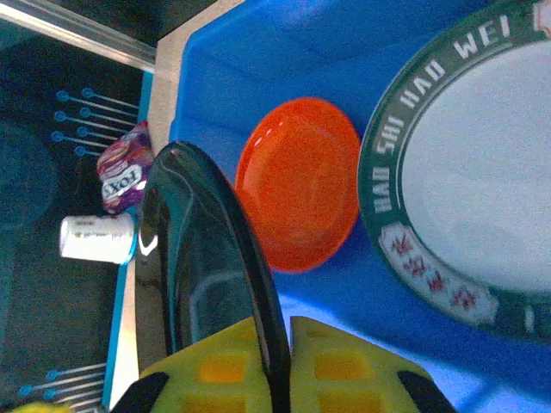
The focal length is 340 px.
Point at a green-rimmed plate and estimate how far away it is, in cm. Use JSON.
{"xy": [454, 171], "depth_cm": 20.3}
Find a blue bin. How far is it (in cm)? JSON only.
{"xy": [270, 52], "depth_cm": 28.9}
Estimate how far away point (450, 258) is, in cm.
19.6
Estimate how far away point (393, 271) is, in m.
0.21
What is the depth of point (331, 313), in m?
0.27
